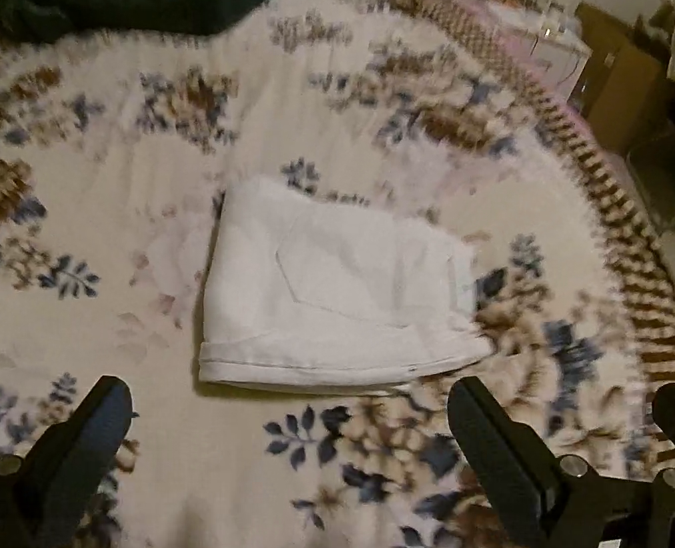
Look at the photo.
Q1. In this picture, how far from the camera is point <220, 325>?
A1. 358 millimetres from the camera.

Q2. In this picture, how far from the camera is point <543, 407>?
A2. 400 millimetres from the camera.

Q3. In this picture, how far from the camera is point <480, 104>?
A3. 695 millimetres from the camera.

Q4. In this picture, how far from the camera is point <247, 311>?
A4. 371 millimetres from the camera.

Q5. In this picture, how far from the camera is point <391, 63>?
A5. 738 millimetres from the camera.

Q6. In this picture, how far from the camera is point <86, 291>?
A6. 395 millimetres from the camera.

